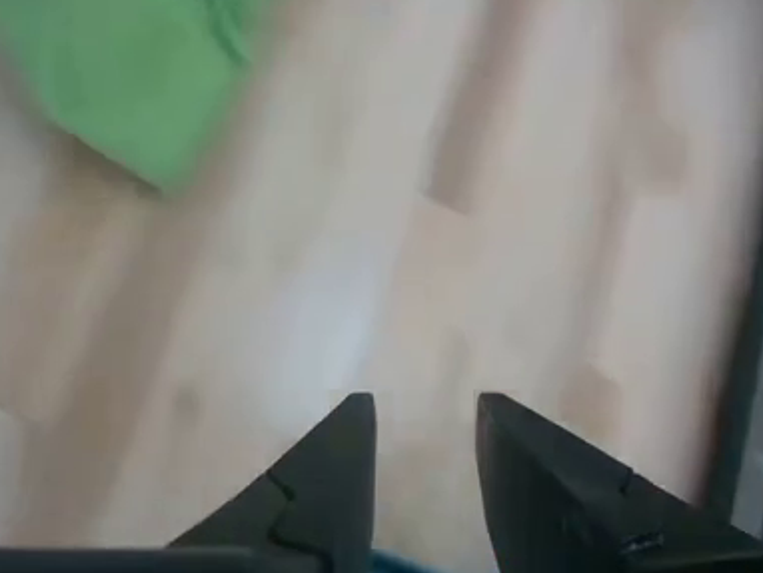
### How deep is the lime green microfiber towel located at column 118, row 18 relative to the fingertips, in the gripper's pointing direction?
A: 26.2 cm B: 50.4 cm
A

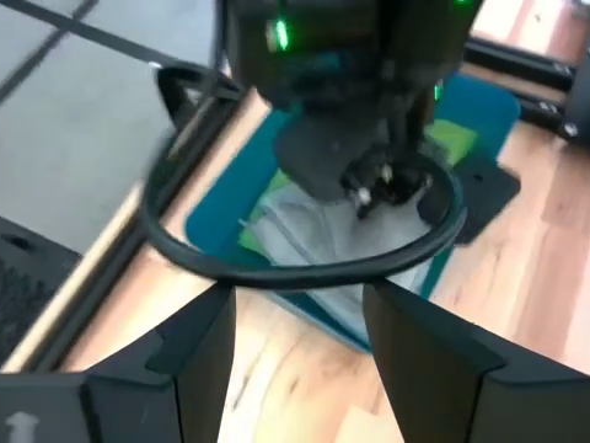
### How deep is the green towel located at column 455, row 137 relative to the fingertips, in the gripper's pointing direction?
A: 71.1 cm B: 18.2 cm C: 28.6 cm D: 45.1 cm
C

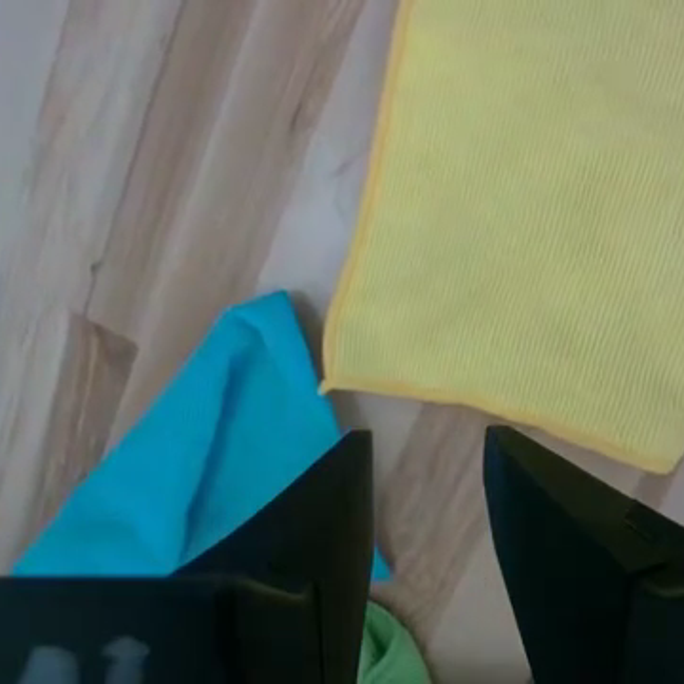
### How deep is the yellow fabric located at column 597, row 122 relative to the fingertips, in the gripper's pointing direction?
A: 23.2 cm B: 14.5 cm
B

